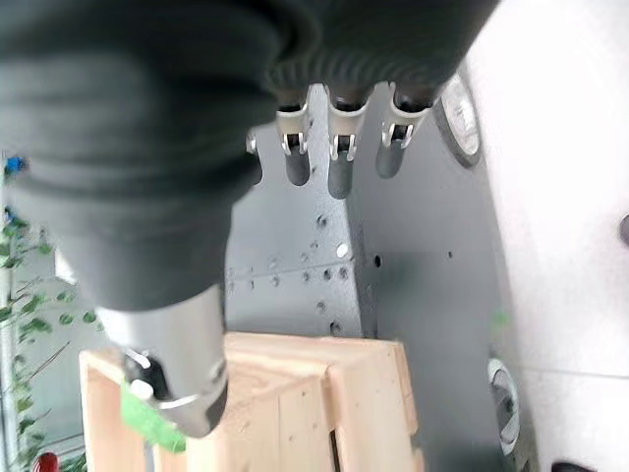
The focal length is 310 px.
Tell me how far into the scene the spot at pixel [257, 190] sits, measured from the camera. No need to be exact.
41 centimeters

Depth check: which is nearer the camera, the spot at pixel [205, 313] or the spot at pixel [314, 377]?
the spot at pixel [205, 313]

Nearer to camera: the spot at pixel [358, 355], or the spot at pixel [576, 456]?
the spot at pixel [358, 355]

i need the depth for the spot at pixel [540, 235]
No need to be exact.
61 centimeters

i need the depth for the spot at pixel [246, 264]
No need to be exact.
42 centimeters

